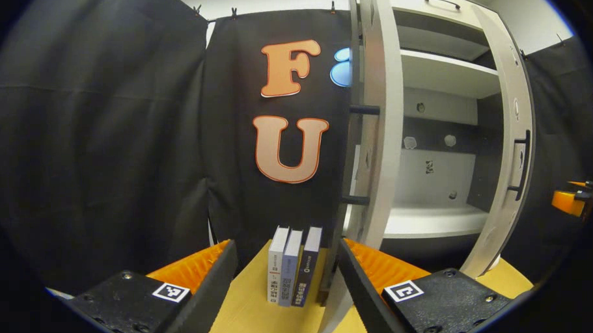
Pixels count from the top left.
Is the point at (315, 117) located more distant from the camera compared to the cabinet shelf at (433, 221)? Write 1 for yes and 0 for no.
1
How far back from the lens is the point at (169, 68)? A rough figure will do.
Roughly 625 mm
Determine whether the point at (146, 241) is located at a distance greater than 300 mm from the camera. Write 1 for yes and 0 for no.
1
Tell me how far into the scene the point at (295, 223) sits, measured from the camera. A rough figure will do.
Roughly 931 mm
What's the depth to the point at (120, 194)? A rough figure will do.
Roughly 488 mm
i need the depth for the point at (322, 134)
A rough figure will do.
Roughly 829 mm
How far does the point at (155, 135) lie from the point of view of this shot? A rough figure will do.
Roughly 620 mm
